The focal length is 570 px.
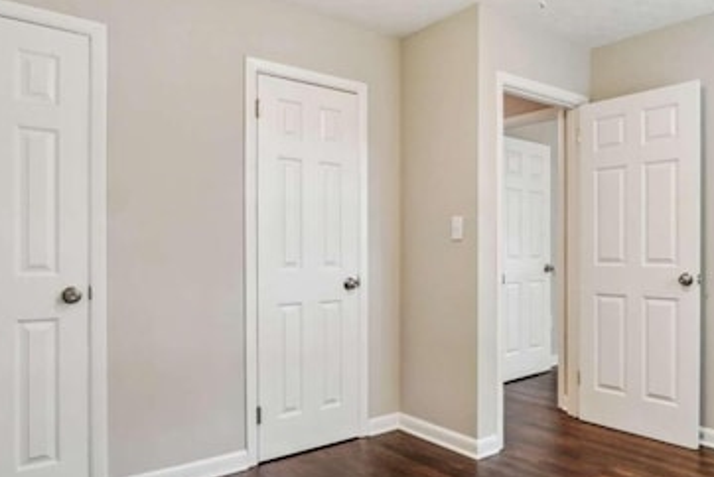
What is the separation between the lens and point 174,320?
2.87 meters

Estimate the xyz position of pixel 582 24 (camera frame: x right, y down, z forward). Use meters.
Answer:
(1.34, -1.26, 3.32)

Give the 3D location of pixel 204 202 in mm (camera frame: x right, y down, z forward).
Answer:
(-722, -169, 2980)

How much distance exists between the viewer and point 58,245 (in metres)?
2.64

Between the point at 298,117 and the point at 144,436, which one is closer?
the point at 144,436

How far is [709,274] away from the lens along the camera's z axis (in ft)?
9.87

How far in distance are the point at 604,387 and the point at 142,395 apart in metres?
2.63

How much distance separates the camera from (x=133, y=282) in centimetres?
278

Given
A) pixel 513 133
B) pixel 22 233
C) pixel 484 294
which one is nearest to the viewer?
pixel 22 233

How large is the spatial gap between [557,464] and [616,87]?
235cm

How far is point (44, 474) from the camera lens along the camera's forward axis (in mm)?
2562

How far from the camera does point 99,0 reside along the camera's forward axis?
2.79 meters

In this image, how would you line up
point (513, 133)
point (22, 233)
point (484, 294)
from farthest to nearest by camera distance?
point (513, 133) > point (484, 294) > point (22, 233)

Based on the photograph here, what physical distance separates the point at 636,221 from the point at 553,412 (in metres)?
1.44

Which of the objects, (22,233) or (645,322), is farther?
(645,322)

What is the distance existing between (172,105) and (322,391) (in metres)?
1.68

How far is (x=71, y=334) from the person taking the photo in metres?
2.64

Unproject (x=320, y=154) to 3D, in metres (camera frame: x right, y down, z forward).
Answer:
(-0.18, -0.47, 3.35)

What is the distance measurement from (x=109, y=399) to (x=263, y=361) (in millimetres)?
731

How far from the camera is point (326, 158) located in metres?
3.38

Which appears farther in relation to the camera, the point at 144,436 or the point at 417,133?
the point at 417,133

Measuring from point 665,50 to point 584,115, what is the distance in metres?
0.59

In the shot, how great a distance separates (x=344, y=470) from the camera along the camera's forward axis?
9.61 feet
